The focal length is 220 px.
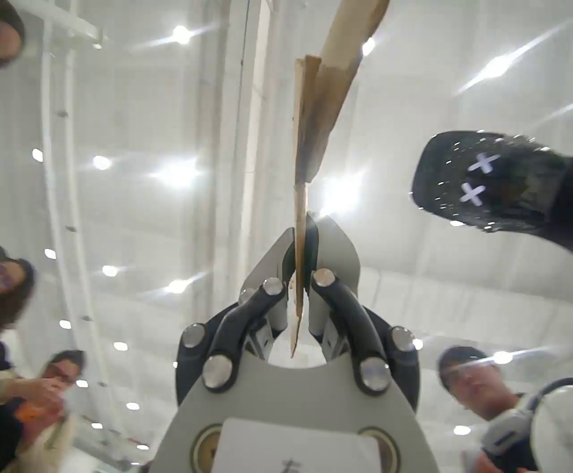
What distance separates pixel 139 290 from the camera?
397.8 cm

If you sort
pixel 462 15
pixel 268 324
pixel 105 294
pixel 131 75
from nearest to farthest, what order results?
pixel 268 324 < pixel 462 15 < pixel 131 75 < pixel 105 294

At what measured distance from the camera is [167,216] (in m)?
3.831

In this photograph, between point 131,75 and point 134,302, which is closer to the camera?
point 131,75

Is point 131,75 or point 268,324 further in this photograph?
point 131,75

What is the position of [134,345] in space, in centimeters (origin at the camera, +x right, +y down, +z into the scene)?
(-343.5, 254.0, 416.1)

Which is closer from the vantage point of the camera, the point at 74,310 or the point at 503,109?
the point at 503,109

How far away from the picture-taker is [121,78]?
2.996 meters

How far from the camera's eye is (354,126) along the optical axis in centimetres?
333.4

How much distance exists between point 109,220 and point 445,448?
8279 mm

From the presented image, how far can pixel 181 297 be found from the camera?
4.293 metres

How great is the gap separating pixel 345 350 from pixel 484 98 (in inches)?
150.67

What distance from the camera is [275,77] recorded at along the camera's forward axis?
11.420 ft

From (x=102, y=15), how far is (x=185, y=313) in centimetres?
525.3

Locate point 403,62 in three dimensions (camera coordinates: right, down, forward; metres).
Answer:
(1.367, -2.105, 2.760)

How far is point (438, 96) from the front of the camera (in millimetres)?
2798

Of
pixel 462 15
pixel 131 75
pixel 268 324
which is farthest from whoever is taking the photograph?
pixel 131 75

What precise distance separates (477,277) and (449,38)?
368.6 cm

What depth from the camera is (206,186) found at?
4048mm

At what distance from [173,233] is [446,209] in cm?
442.3

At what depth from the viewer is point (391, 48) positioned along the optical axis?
2.735 metres

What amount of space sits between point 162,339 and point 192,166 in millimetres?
3700

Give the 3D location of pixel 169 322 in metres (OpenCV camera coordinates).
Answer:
(-2.700, 2.090, 4.333)
